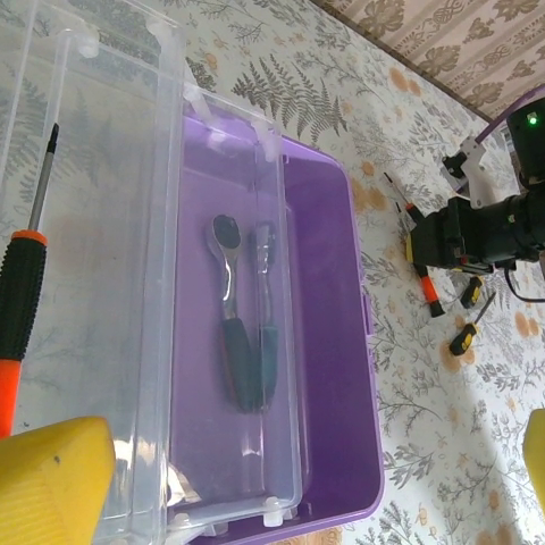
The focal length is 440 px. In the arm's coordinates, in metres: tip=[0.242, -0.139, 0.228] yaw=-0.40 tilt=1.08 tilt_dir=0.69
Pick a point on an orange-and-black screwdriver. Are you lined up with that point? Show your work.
Orange-and-black screwdriver: pixel (9, 329)
Going straight down, the gripper lands at: (65, 466)
Error right in the picture: about -0.053 m
Error up in the picture: about 0.036 m
Picture right, in the arm's axes = (cos(yaw), sin(yaw)) = (cos(-0.40), sin(-0.40)) = (0.921, -0.389)
Picture up, in the arm's axes = (-sin(yaw), cos(yaw)) = (0.389, 0.921)
Move = error right * picture right + error up * picture up = -0.053 * (0.921, -0.389) + 0.036 * (0.389, 0.921) = (-0.035, 0.054) m
Goal = tip + move = (0.242, -0.139) + (-0.035, 0.054) = (0.207, -0.085) m
Distance to move = sqrt((-0.035)^2 + 0.054^2) = 0.064 m
Lined up (within 0.02 m)? 0.064 >= 0.02, so no
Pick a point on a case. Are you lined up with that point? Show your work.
Case: pixel (341, 375)
Going straight down, the gripper lands at: (65, 466)
Error right in the picture: about 0.166 m
Error up in the picture: about 0.066 m
Picture right, in the arm's axes = (cos(yaw), sin(yaw)) = (cos(-0.40), sin(-0.40)) = (0.921, -0.389)
Picture up, in the arm's axes = (-sin(yaw), cos(yaw)) = (0.389, 0.921)
Move = error right * picture right + error up * picture up = 0.166 * (0.921, -0.389) + 0.066 * (0.389, 0.921) = (0.179, -0.004) m
Goal = tip + move = (0.242, -0.139) + (0.179, -0.004) = (0.421, -0.143) m
Distance to move = sqrt(0.179^2 + (-0.004)^2) = 0.179 m
Lined up (within 0.02 m)? 0.179 >= 0.02, so no
